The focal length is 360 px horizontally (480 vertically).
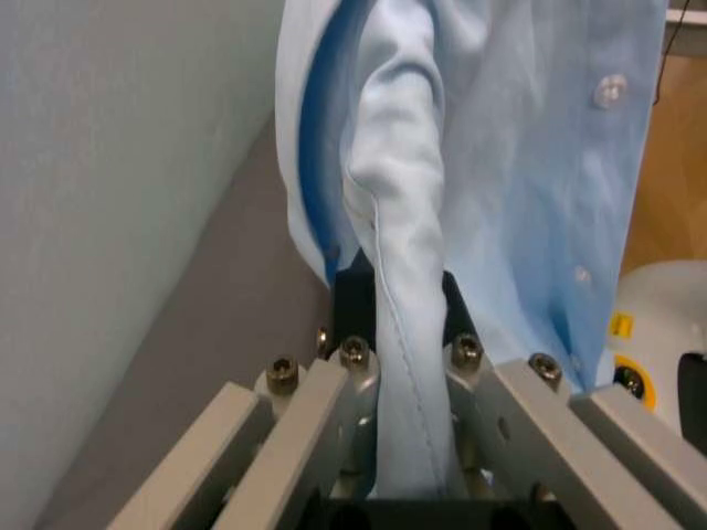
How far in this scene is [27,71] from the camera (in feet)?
1.277

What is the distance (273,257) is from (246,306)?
0.245ft

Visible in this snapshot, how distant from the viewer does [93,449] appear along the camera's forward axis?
48.5cm

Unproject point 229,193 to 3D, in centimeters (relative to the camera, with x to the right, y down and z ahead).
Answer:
(-22.5, -10.3, 67.1)

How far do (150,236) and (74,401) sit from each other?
19.4 centimetres

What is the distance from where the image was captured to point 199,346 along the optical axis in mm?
535

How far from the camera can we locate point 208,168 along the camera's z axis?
627 mm

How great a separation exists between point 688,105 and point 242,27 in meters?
1.344

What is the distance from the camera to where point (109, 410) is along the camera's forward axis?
509mm

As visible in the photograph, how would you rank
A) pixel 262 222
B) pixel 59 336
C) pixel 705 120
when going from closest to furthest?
pixel 59 336 → pixel 262 222 → pixel 705 120

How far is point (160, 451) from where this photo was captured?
1.544ft

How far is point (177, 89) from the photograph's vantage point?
0.551 m

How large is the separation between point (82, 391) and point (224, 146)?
14.33 inches

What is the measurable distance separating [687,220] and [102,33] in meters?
1.322

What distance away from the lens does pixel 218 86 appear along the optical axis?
2.029 ft

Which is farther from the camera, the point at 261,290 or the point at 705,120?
the point at 705,120

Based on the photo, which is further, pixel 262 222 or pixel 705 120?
pixel 705 120

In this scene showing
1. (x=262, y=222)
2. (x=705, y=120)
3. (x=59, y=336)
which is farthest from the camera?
(x=705, y=120)

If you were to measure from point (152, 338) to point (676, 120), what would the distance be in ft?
4.871

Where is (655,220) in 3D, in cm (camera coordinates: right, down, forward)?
(83.2, -9.6, 96.2)

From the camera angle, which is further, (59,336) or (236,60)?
(236,60)

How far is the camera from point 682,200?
38.48 inches

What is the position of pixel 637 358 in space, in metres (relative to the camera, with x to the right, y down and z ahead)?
(0.474, 0.112, 0.582)
